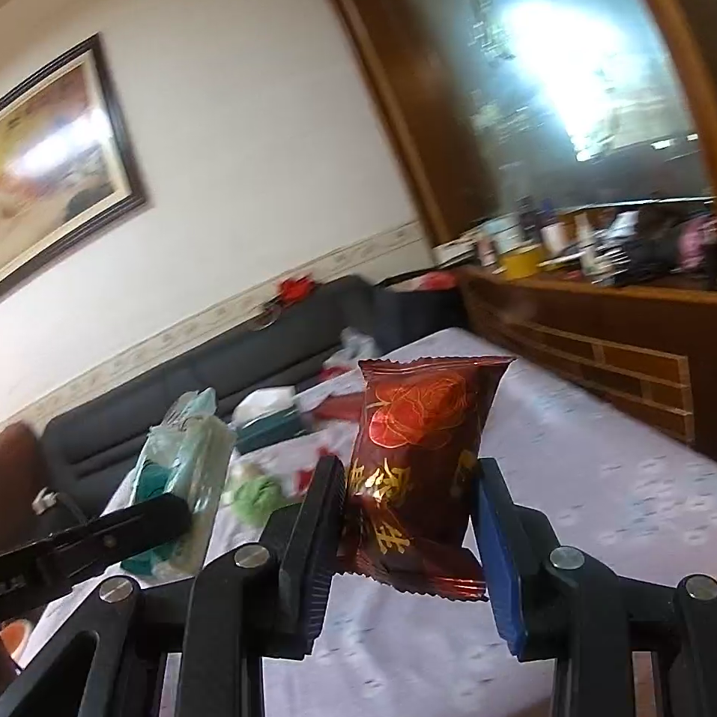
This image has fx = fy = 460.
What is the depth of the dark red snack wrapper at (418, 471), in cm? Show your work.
True span ≈ 2.9 cm
Edge pixels: (351, 464), (476, 477)
Span in pixels = √((476 - 351)² + (477 - 464)²) = 126 px
Distance = focal length · true span / span in pixels = 460 · 2.9 / 126 = 10.6 cm
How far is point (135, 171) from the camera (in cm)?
175.3
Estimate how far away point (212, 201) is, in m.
1.879
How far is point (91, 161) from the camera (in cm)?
168.4
